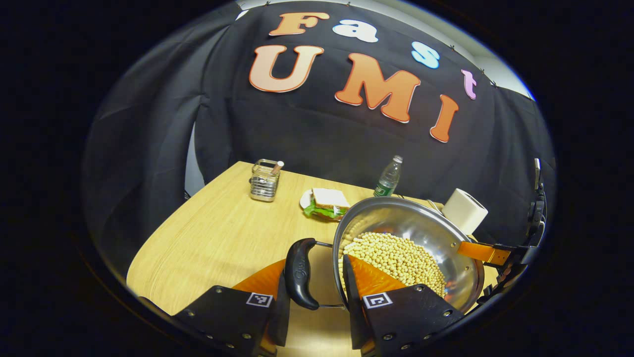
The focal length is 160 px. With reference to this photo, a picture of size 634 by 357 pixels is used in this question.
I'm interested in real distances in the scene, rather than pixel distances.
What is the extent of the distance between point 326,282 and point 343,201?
279 millimetres

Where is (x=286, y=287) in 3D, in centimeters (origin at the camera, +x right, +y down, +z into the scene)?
(-2.2, 8.6, 8.7)

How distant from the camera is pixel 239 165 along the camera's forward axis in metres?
0.61

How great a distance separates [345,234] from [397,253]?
0.368ft

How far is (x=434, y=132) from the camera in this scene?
0.56 m

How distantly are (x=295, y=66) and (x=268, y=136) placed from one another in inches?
15.34

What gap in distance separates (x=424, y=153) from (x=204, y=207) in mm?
889

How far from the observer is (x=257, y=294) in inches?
2.56

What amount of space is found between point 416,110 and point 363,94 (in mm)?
255

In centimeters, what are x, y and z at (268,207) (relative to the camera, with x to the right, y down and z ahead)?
(-13.8, 8.3, 42.4)

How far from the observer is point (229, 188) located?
1.476 ft

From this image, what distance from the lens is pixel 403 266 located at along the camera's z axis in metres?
0.19

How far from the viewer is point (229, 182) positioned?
47.7 centimetres

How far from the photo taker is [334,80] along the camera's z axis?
0.53 meters

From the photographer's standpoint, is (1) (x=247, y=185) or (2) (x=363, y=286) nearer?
(2) (x=363, y=286)

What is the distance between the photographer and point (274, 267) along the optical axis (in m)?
0.11

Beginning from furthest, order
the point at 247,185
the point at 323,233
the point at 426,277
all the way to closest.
the point at 247,185, the point at 323,233, the point at 426,277

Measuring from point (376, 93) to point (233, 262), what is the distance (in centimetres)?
78.0

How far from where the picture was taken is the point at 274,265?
0.12 m

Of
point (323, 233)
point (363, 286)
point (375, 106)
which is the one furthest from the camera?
point (375, 106)

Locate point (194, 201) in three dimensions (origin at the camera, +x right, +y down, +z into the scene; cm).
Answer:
(-34.3, 6.4, 34.4)

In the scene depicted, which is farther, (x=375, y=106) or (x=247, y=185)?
(x=375, y=106)
